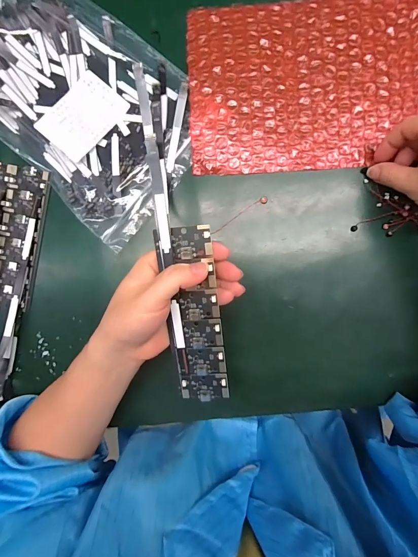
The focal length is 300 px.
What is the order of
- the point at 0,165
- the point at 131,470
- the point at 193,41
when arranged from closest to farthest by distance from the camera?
the point at 131,470 → the point at 193,41 → the point at 0,165

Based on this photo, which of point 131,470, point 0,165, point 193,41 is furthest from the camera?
point 0,165

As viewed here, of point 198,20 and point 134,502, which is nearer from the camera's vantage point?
point 134,502

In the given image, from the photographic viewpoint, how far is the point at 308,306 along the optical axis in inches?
10.17

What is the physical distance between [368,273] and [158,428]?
0.245 m

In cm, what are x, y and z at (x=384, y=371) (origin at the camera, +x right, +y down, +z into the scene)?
(14.8, 7.8, 25.3)

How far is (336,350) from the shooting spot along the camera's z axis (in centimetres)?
25.8

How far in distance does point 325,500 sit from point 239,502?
0.059 meters

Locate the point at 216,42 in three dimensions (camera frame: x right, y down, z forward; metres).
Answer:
(0.006, -0.198, 0.252)

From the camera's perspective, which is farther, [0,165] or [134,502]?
[0,165]

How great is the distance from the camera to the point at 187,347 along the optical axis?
22.3cm

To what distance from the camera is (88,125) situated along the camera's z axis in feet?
0.854

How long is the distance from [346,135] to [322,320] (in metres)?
0.157

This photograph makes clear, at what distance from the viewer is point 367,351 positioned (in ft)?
0.840

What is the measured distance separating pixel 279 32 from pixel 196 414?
343mm

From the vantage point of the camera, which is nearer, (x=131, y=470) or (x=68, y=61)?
(x=131, y=470)

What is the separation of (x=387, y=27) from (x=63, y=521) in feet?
1.431

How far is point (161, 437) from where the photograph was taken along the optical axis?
0.924ft

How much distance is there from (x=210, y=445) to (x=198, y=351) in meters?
0.103

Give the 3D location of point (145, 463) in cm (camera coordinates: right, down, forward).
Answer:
(-5.0, 14.7, 23.7)

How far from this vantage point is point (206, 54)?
25.1 cm

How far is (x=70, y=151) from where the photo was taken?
25.8 cm

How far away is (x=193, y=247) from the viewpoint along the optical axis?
202 millimetres
